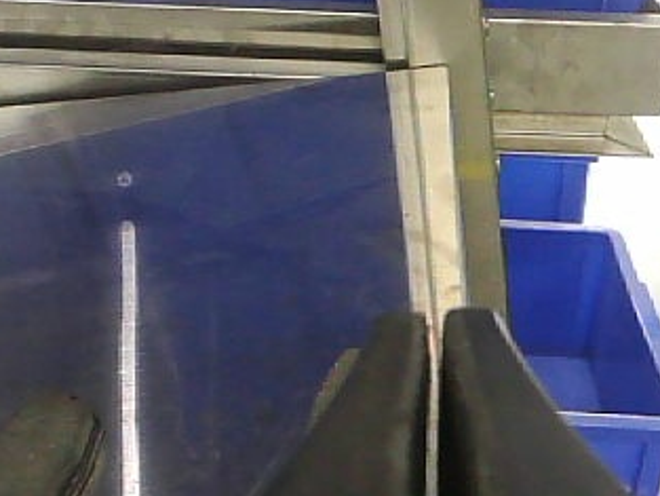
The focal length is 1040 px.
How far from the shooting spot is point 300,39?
0.69m

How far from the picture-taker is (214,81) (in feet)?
2.21

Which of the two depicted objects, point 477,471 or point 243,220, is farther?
point 243,220

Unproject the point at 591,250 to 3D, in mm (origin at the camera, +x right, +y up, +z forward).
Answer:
(318, -4, 1258)

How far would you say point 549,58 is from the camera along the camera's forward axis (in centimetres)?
69.0

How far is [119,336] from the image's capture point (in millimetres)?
439

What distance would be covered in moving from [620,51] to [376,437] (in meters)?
0.64

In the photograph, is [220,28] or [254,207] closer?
[254,207]

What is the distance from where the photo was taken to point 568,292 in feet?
4.28

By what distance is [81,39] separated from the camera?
2.324ft

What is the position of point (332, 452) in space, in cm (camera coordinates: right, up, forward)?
(0.0, -1.7, 9.1)

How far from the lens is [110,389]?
1.346 ft

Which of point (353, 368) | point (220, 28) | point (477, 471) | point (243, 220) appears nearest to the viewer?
point (477, 471)

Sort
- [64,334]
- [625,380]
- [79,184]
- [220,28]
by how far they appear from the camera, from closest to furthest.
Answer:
[64,334] < [79,184] < [220,28] < [625,380]

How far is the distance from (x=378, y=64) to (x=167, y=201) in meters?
0.21

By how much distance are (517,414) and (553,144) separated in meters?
0.68

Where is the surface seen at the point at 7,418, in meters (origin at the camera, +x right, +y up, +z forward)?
(-0.116, -0.061, 0.404)

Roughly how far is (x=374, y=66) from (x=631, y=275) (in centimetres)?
61.2

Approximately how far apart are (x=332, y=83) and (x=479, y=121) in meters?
0.10

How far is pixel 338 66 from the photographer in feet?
2.23

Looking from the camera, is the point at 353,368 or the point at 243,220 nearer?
the point at 353,368

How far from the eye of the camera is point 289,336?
1.382ft
